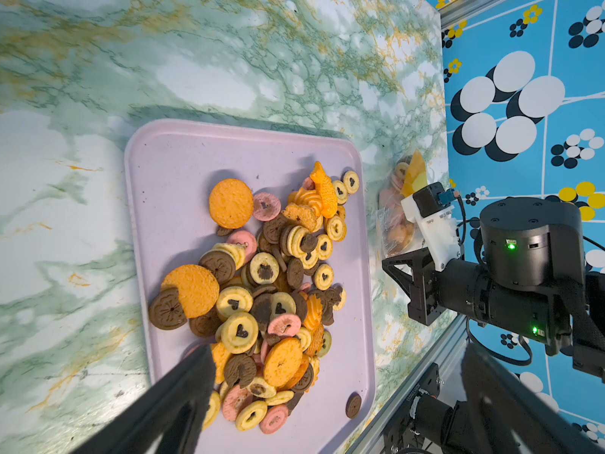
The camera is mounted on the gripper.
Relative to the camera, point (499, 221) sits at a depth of 20 centimeters.
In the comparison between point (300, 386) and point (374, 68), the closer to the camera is point (300, 386).
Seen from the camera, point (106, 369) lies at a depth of 21 centimeters.
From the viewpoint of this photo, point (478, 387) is 8 centimeters away.
